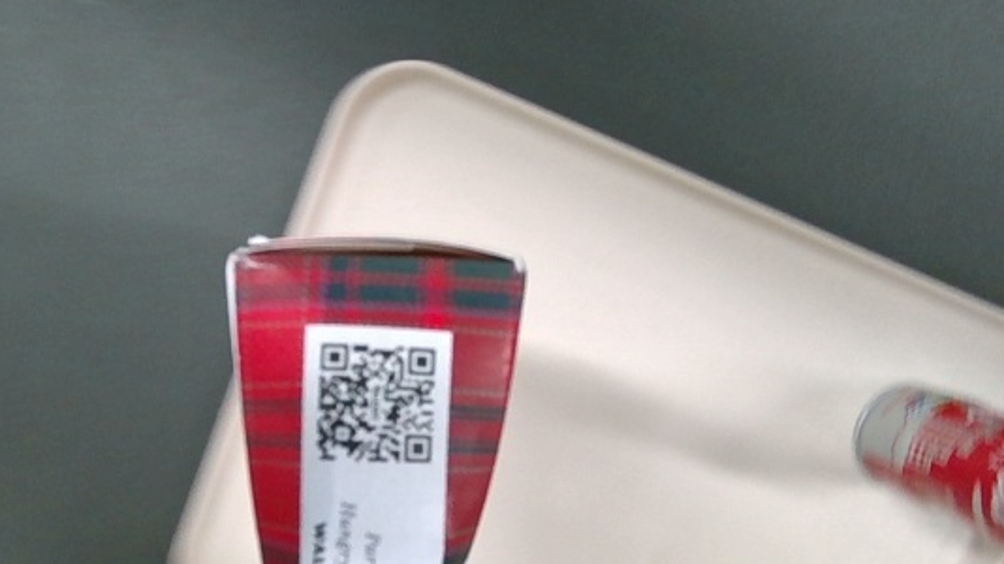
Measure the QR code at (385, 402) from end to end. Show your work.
Real size ≈ 1.4 cm
Edges: (318, 400), (433, 405)
Apparent size = sqrt((433 - 318)^2 + (405 - 400)^2) = 115 px
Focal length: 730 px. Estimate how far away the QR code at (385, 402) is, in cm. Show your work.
Depth = focal length * real size / apparent size = 730 * 1.4 / 115 = 8.9 cm
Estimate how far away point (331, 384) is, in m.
0.086
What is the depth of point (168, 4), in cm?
30.0
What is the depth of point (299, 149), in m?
0.315
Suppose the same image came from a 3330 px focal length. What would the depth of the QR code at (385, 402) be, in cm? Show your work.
Depth = focal length * real size / apparent size = 3330 * 1.4 / 115 = 40.5 cm
